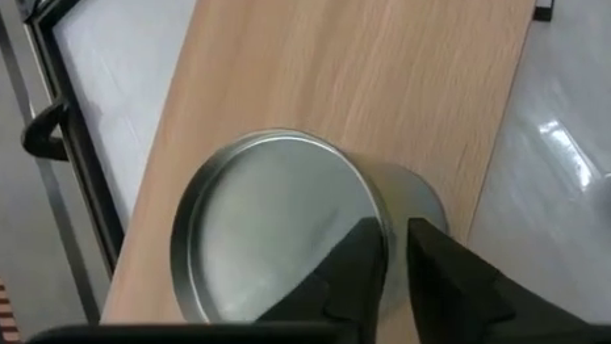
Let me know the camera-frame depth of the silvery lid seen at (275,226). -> 12.2 centimeters, roughly.
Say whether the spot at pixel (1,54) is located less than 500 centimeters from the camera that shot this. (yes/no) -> Yes
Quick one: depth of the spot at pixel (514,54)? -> About 18.0 centimeters.
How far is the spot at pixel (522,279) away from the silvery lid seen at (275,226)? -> Roughly 25.3 centimeters in a straight line.
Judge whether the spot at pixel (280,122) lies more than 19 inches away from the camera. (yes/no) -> No
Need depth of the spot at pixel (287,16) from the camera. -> The camera is 23.8 centimeters from the spot at pixel (287,16).
